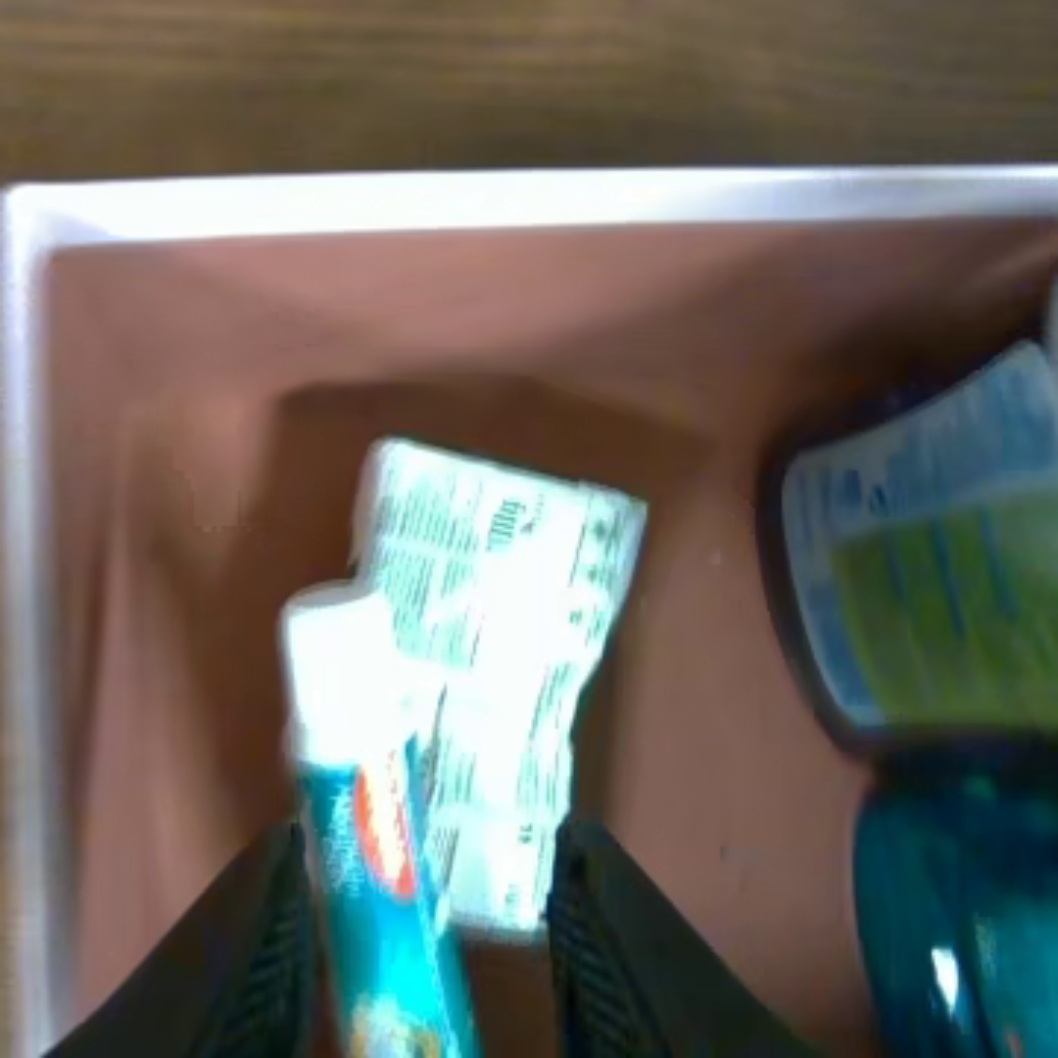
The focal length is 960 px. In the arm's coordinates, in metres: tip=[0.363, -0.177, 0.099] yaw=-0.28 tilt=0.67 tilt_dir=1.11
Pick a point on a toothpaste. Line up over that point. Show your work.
Toothpaste: at (401, 1000)
Going straight down, the gripper lands at: (395, 829)
Offset right in the image ~ 0.001 m
Offset up in the image ~ -0.022 m
Image right, in the arm's axes = (cos(yaw), sin(yaw)) = (cos(-0.28), sin(-0.28)) = (0.961, -0.276)
Image up, in the arm's axes = (-sin(yaw), cos(yaw)) = (0.276, 0.961)
Move = offset right * image right + offset up * image up = 0.001 * (0.961, -0.276) + (-0.022) * (0.276, 0.961) = (-0.005, -0.021) m
Goal = tip + move = (0.363, -0.177) + (-0.005, -0.021) = (0.358, -0.198) m
Distance to move = sqrt((-0.005)**2 + (-0.021)**2) = 0.022 m
Lined up to begin with (within 0.02 m)? 0.022 >= 0.02, so no
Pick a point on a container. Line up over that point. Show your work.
Container: at (586, 324)
Going straight down, the gripper lands at: (395, 829)
Offset right in the image ~ 0.040 m
Offset up in the image ~ 0.090 m
Image right, in the arm's axes = (cos(yaw), sin(yaw)) = (cos(-0.28), sin(-0.28)) = (0.961, -0.276)
Image up, in the arm's axes = (-sin(yaw), cos(yaw)) = (0.276, 0.961)
Move = offset right * image right + offset up * image up = 0.040 * (0.961, -0.276) + 0.090 * (0.276, 0.961) = (0.063, 0.075) m
Goal = tip + move = (0.363, -0.177) + (0.063, 0.075) = (0.426, -0.102) m
Distance to move = sqrt(0.063**2 + 0.075**2) = 0.098 m
Lined up to begin with (within 0.02 m)? 0.098 >= 0.02, so no
